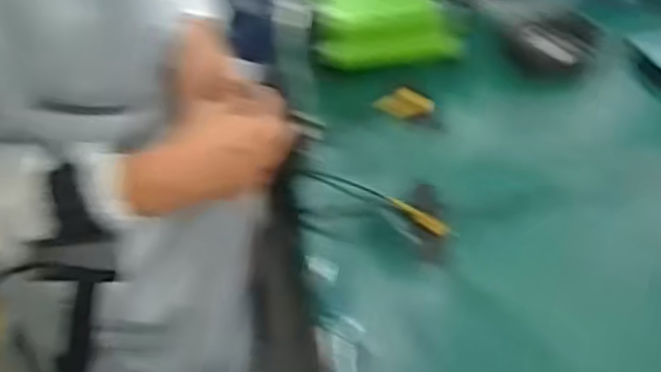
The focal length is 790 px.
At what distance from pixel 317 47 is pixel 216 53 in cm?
10.5

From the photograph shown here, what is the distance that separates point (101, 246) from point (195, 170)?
0.091 meters

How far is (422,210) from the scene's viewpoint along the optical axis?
64.5 cm

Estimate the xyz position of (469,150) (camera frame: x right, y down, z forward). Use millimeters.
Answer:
(126, -32, 709)

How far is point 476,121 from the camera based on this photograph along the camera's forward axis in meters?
0.730

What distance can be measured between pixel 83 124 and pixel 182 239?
186 mm

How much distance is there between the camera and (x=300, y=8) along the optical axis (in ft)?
2.482

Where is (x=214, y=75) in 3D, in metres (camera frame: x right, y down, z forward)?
(-0.114, -0.109, 0.778)

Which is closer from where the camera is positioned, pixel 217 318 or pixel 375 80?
pixel 375 80

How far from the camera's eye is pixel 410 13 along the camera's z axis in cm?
76.0

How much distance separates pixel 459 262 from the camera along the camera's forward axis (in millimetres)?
624

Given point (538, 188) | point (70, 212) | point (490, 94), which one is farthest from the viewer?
point (490, 94)

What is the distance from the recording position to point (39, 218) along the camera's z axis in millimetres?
588

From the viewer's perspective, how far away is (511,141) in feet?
2.338

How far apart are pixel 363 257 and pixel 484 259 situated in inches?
3.85

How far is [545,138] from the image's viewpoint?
711 mm

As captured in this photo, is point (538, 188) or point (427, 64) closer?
point (538, 188)

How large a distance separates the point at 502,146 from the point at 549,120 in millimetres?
54

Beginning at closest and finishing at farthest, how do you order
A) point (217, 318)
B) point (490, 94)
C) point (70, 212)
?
point (70, 212)
point (490, 94)
point (217, 318)

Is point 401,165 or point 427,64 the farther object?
point 427,64

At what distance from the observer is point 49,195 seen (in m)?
0.598

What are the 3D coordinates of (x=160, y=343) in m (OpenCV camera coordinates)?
(-0.175, 0.162, 0.830)

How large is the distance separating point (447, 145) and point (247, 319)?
29.9 centimetres
